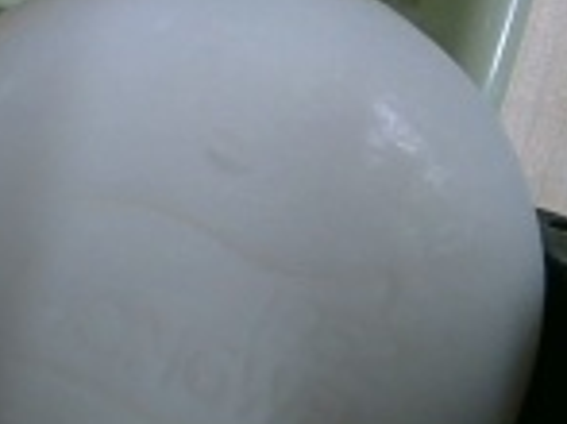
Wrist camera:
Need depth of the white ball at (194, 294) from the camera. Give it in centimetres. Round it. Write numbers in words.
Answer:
Seven centimetres.
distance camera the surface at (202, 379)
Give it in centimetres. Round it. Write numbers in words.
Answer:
Seven centimetres.
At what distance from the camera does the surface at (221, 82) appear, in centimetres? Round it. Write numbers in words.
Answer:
Seven centimetres.
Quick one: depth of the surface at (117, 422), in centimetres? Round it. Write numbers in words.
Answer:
Seven centimetres.
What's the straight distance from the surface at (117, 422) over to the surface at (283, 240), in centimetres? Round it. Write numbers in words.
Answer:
Two centimetres.
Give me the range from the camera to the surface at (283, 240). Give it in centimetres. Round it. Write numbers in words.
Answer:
Seven centimetres.
